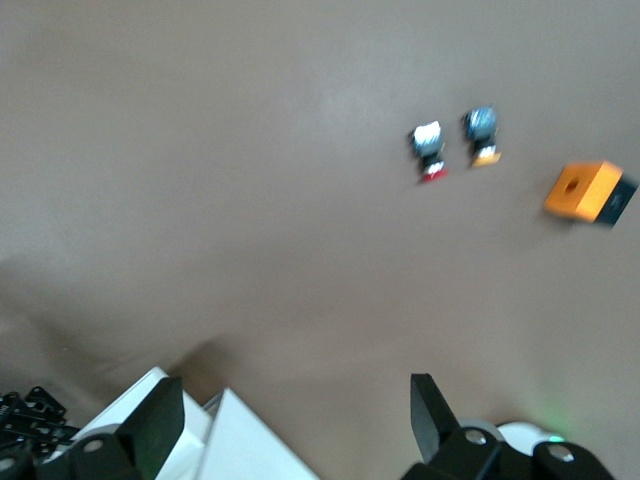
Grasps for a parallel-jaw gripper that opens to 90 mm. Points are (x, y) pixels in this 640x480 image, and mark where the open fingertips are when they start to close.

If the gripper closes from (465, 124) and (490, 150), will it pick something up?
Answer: No

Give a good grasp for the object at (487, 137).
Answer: [[459, 137], [496, 137]]

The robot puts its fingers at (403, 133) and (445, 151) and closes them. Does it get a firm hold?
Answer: Yes

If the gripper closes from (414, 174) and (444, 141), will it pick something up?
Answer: Yes

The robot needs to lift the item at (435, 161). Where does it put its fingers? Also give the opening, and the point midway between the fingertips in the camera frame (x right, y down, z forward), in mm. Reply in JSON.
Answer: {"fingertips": [[410, 159], [445, 146]], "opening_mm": 55, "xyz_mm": [157, -132, 575]}

